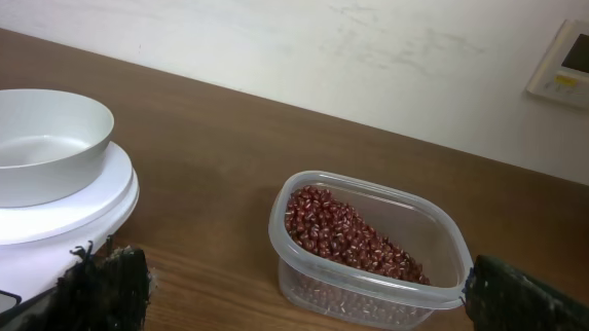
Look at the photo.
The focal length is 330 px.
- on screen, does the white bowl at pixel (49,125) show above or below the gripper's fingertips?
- Above.
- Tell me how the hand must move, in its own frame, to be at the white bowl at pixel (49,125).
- 246 mm to the left; 40 mm down; 213 mm forward.
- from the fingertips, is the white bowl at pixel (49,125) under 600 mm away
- Yes.
